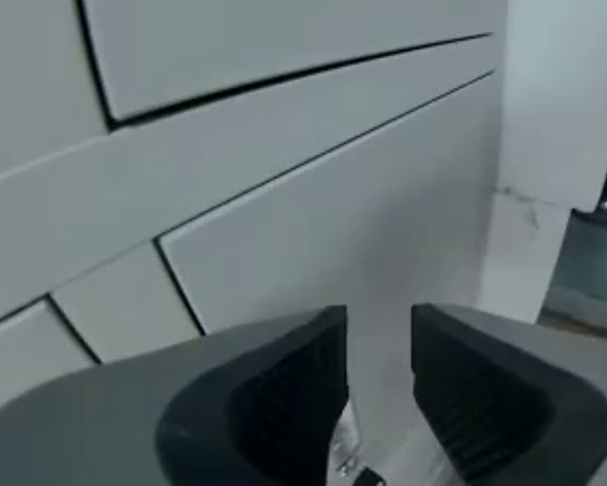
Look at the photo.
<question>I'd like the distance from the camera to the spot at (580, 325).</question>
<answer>71.7 centimeters</answer>
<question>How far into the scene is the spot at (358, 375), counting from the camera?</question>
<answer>20.4 centimeters</answer>
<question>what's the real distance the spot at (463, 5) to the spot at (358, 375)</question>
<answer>23.6 centimeters</answer>
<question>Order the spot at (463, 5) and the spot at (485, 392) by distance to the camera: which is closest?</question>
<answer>the spot at (485, 392)</answer>
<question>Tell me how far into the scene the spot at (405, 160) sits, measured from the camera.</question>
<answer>15.2 centimeters</answer>
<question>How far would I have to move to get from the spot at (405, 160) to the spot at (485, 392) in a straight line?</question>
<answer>11.3 centimeters</answer>
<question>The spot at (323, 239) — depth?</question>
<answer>13.2 centimeters</answer>
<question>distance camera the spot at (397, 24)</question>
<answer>11.0 centimeters</answer>
